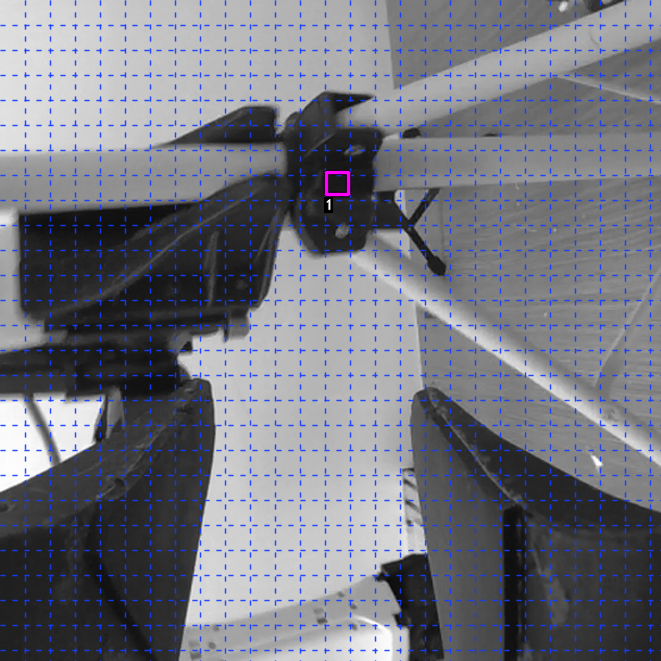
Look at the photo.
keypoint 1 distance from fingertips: 9.0cm.
